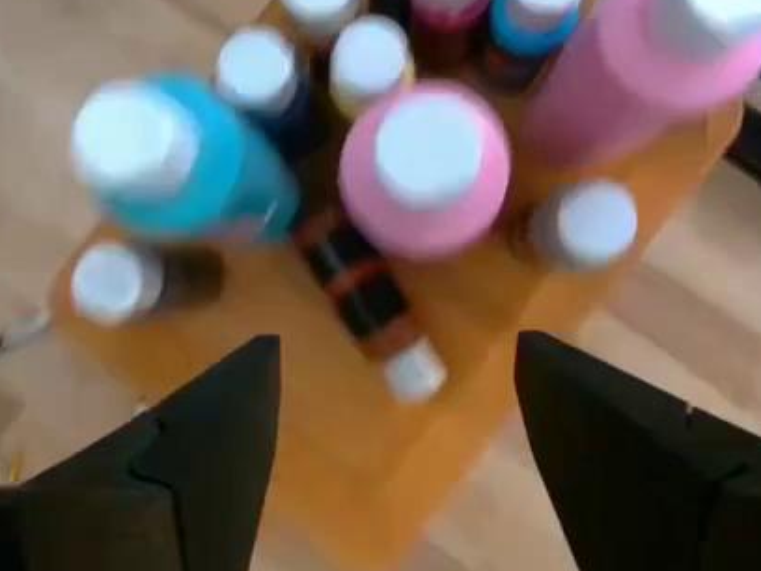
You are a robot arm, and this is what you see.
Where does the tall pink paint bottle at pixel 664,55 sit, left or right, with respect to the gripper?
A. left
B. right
B. right
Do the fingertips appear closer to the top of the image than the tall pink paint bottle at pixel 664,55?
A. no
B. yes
A. no
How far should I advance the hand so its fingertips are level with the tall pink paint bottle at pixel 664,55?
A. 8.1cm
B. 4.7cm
A. 8.1cm
